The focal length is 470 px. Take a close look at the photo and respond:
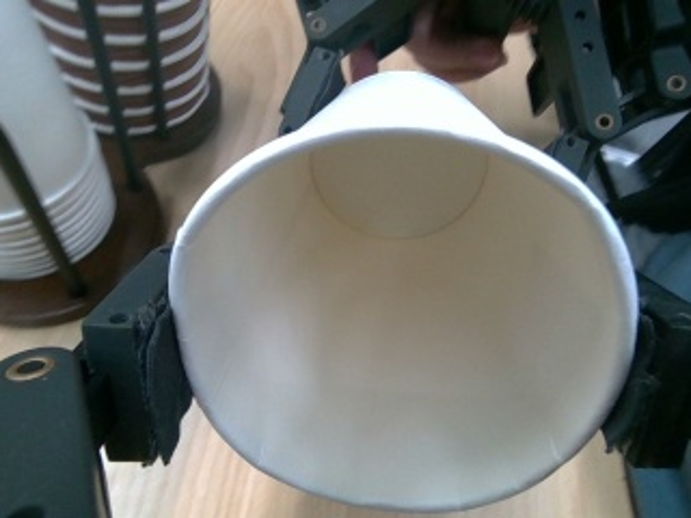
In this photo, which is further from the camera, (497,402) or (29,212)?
(29,212)

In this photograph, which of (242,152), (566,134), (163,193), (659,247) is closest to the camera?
(566,134)

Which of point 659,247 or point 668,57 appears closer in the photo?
point 668,57

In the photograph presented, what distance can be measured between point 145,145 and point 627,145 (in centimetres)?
36.4

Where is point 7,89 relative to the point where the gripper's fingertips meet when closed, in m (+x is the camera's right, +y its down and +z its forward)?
(-0.111, -0.061, 0.028)

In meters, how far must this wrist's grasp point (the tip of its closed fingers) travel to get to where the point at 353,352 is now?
0.02

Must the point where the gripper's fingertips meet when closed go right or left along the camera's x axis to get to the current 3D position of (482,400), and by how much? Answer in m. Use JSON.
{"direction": "right", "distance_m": 0.021}

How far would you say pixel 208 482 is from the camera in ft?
0.62

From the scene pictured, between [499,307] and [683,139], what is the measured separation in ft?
1.11

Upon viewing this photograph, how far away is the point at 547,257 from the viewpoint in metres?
0.09

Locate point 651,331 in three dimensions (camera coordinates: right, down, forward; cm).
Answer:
(4.4, 1.1, 7.0)

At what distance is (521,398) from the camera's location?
8.5 centimetres

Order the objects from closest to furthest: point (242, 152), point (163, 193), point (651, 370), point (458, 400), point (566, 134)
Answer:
point (651, 370)
point (458, 400)
point (566, 134)
point (163, 193)
point (242, 152)

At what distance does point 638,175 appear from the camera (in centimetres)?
37.6

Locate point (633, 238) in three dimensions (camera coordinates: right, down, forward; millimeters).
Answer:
(215, -15, 359)

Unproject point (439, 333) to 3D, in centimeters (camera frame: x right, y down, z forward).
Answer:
(2.0, 1.6, 10.2)

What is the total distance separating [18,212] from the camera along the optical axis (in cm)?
17.0

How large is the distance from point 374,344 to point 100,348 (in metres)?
0.06

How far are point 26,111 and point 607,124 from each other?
0.605 feet

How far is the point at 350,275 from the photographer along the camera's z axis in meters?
0.12

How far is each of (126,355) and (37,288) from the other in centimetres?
17.4

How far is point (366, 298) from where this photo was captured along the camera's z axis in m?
0.11

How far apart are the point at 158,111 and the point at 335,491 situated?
0.22 m

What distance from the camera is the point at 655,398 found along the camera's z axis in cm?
6.9

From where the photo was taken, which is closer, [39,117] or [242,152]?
[39,117]

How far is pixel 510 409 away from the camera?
85 mm

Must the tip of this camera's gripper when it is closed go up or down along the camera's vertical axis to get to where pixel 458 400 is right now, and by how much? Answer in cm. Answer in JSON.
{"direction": "down", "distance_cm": 2.0}
